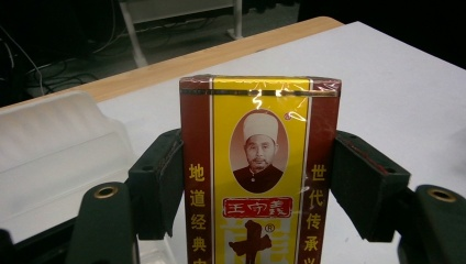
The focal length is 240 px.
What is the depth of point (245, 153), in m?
0.091
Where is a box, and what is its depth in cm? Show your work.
Pixel: (259, 119)
Opposite edges: (185, 169), (329, 169)
Span in the image = 329 − 185 = 144 px
Actual span ≈ 5.6 cm
Depth = focal length × actual span ÷ span in the image = 240 × 5.6 ÷ 144 = 9.3 cm
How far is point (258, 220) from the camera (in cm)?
9.6
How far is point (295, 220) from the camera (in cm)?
9.7
